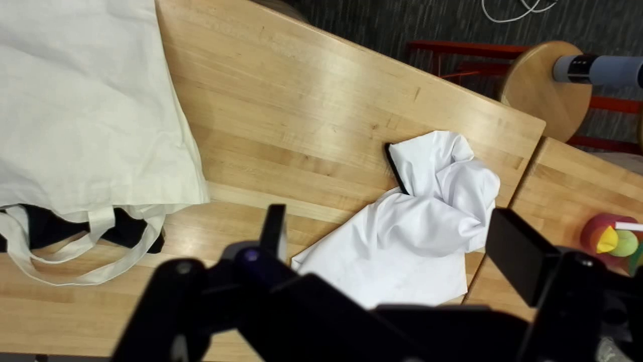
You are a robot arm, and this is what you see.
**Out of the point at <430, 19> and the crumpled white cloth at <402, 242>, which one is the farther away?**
The point at <430, 19>.

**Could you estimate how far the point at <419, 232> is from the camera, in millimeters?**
643 mm.

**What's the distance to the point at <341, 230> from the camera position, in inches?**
24.5 in.

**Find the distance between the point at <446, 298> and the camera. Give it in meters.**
0.758 m.

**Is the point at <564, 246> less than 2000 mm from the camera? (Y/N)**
Y.

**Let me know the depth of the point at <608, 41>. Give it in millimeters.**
2026 mm.

